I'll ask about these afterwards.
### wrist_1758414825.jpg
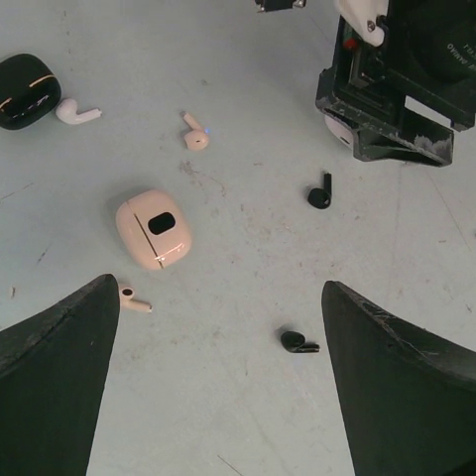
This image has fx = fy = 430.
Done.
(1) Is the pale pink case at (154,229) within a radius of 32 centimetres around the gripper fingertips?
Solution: yes
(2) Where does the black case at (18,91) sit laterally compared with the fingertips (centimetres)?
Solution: left: 13.7 centimetres
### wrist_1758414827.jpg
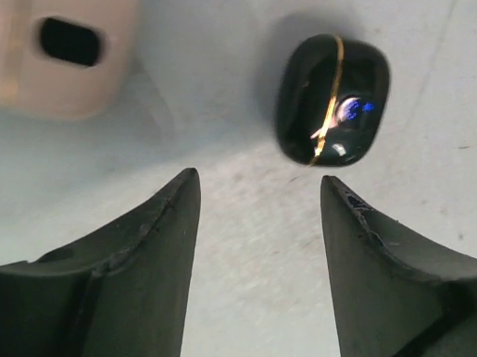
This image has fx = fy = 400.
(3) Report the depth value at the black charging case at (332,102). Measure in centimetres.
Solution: 14.8 centimetres
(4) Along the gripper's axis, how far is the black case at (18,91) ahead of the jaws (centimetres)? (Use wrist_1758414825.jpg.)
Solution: 18.1 centimetres
